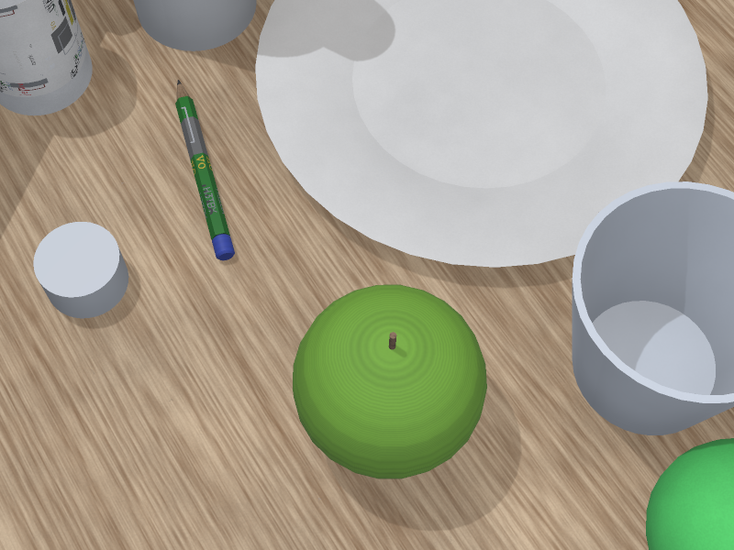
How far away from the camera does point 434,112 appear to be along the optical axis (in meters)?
0.521

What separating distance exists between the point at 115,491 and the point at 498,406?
16.0 cm

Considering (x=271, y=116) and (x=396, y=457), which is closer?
(x=396, y=457)

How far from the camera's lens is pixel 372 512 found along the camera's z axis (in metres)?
0.440

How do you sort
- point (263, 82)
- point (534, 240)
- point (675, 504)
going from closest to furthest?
point (675, 504), point (534, 240), point (263, 82)

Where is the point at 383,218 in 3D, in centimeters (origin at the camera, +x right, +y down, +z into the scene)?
(0.7, -2.5, 48.5)

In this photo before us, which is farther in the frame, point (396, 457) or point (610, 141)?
point (610, 141)

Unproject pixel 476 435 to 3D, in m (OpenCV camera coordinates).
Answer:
(0.045, 0.066, 0.454)

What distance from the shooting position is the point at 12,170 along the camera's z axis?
1.670 ft

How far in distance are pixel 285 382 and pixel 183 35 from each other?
0.595 ft

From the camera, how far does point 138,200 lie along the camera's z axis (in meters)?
0.503

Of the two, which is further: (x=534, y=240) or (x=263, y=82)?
(x=263, y=82)

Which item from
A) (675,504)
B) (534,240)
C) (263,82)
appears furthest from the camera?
(263,82)

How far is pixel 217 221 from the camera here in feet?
1.604

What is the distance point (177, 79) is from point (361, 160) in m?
0.103

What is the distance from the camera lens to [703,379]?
46.2cm

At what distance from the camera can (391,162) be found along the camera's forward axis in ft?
1.662

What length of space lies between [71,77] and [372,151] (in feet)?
0.473

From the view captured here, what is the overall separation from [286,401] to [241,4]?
19.7 cm

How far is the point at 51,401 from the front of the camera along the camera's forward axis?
45.9cm

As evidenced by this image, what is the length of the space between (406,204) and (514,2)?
13.3cm

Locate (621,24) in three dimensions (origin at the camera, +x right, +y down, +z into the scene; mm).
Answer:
(124, -122, 538)

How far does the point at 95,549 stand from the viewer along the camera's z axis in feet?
1.418
